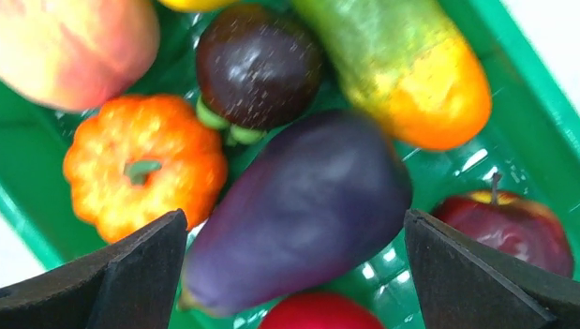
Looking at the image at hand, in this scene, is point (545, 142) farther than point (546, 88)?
Yes

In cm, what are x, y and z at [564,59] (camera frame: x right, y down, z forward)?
(16.1, -6.1, 23.1)

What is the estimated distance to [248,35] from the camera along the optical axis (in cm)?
18.3

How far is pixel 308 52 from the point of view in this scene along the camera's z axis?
0.189m

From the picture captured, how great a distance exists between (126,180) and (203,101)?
0.054m

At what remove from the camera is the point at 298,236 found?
0.179 meters

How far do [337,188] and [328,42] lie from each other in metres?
0.073

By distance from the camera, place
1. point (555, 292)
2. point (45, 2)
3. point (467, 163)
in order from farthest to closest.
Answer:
point (467, 163)
point (45, 2)
point (555, 292)

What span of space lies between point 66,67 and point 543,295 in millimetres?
194

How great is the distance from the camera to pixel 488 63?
19.2 centimetres

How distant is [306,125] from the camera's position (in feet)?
0.622

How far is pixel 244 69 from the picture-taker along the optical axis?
18.4 cm

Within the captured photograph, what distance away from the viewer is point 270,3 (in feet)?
0.768

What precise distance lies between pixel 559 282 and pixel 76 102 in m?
0.201

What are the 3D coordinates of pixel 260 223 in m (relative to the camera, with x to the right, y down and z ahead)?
(-0.013, 0.026, 0.184)

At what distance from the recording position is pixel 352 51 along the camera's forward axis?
0.190m

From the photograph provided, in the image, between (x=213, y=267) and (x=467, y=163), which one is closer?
(x=213, y=267)

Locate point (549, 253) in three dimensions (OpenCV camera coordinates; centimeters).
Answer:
(11.7, 4.0, 17.9)

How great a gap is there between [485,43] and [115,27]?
0.557 ft

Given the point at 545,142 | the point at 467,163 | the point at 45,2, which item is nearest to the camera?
the point at 45,2

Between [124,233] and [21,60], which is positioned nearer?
[21,60]

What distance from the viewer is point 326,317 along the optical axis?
0.665ft

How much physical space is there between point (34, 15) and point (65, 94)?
3.5cm
